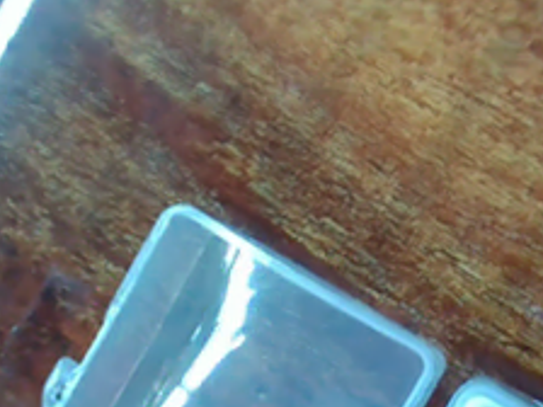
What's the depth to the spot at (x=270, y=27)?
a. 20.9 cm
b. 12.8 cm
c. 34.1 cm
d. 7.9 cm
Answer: c
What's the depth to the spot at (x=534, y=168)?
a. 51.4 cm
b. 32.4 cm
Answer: b
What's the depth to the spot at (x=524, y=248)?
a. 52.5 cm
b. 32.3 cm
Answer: b
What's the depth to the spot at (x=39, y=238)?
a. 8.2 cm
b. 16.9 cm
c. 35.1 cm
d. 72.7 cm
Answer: c
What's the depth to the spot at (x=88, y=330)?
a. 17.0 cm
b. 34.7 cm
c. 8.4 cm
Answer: b
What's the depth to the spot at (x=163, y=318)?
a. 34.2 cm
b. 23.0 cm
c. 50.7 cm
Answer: a
